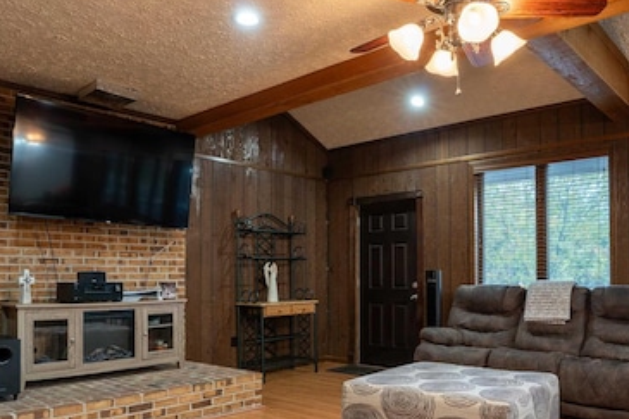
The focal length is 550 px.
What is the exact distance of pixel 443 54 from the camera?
9.31ft

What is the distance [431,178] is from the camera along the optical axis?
6.12m

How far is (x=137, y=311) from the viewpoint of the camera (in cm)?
450

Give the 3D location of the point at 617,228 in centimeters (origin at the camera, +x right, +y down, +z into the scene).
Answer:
(268, 18, 479)

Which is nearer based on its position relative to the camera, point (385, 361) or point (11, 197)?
point (11, 197)

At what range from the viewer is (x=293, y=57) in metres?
4.05

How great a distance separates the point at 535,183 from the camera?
5.38 metres

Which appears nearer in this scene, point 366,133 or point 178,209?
point 178,209

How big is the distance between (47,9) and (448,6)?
2.29 m

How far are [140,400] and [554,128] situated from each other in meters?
4.35

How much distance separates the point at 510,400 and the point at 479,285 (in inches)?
106

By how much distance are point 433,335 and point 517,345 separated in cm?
74

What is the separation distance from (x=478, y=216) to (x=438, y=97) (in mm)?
1282

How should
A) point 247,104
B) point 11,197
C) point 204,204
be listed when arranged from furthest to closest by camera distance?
point 204,204, point 247,104, point 11,197

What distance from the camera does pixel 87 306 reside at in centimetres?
418

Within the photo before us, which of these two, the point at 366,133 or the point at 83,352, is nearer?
the point at 83,352

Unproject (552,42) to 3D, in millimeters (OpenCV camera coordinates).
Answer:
(1411, -975, 3341)

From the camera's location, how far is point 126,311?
175 inches

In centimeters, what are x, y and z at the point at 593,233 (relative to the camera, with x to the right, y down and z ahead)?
(257, 23, 498)

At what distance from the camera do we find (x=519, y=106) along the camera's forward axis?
541 centimetres

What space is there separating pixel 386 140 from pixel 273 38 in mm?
3079

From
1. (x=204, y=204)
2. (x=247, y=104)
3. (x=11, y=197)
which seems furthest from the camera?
(x=204, y=204)

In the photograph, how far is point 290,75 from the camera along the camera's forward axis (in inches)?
173
